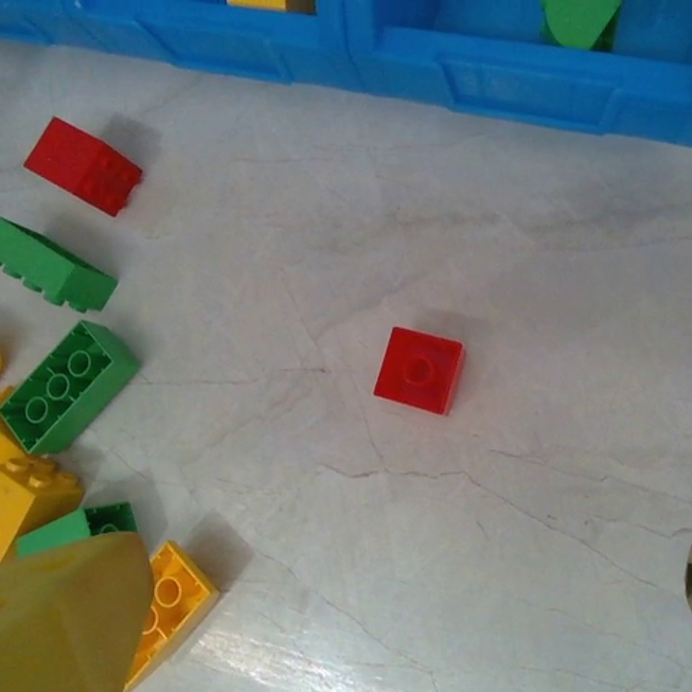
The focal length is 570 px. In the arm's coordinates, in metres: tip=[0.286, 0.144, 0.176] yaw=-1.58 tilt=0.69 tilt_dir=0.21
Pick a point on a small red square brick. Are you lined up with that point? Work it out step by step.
Small red square brick: pixel (420, 369)
Going straight down, the gripper lands at: (481, 503)
Error right in the picture ≈ -0.024 m
Error up in the picture ≈ 0.058 m
Picture right, in the arm's axes = (cos(yaw), sin(yaw)) = (cos(-1.58), sin(-1.58)) = (-0.009, -1.000)
Picture up, in the arm's axes = (-sin(yaw), cos(yaw)) = (1.000, -0.009)
Move = error right * picture right + error up * picture up = -0.024 * (-0.009, -1.000) + 0.058 * (1.000, -0.009) = (0.058, 0.023) m
Goal = tip + move = (0.286, 0.144) + (0.058, 0.023) = (0.344, 0.167) m
Distance to move = sqrt(0.058^2 + 0.023^2) = 0.062 m
Lined up (within 0.02 m)? 0.062 >= 0.02, so no
